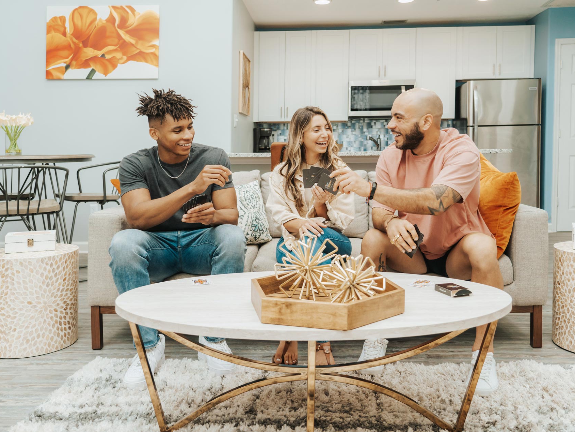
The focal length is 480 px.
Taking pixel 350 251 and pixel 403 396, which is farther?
pixel 350 251

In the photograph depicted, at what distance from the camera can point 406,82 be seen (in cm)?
573

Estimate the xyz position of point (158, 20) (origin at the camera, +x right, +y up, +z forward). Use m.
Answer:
(-1.15, 1.75, 4.26)

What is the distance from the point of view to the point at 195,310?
1.10 metres

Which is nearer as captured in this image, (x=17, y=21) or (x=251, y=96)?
(x=17, y=21)

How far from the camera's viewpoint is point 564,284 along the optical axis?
1912 mm

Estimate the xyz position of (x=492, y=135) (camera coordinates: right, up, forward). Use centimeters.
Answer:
(238, 93, 550)

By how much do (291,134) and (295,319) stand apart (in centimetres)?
129

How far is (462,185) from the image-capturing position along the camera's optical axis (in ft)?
5.74

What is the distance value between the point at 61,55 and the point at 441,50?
423 cm

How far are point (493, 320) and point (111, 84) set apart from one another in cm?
414

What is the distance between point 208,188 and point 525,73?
5.20 m

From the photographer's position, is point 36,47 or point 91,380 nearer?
point 91,380

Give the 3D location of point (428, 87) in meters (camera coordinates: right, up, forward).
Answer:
(1.72, 1.58, 5.80)

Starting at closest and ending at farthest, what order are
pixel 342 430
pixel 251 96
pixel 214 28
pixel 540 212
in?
pixel 342 430 → pixel 540 212 → pixel 214 28 → pixel 251 96

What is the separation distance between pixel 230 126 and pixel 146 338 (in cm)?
298

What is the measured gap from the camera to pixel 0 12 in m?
4.36

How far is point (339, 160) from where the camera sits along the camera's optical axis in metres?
2.12

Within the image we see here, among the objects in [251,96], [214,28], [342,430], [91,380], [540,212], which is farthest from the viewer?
[251,96]

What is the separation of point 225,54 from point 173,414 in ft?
11.7

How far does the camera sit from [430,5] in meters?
5.24

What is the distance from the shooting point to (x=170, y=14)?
427cm

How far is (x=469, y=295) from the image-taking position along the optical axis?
123 cm
